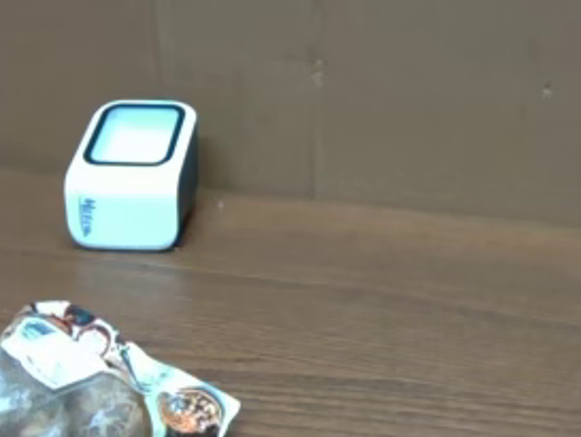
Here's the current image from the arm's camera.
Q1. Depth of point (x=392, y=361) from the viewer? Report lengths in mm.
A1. 418 millimetres

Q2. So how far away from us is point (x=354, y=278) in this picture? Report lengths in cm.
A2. 52 centimetres

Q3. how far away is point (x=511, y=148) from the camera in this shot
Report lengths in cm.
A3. 58 centimetres

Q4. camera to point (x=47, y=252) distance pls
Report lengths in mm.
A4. 558 millimetres

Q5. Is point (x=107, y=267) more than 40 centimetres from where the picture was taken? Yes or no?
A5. yes

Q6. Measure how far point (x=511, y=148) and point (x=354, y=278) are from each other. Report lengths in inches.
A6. 7 inches

